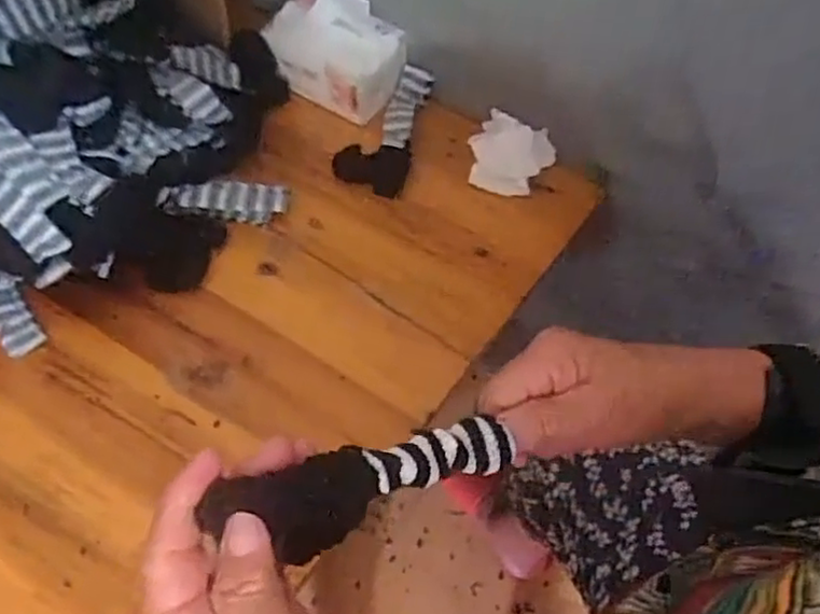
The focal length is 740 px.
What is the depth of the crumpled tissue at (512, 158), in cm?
77.8
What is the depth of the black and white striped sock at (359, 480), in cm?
32.8
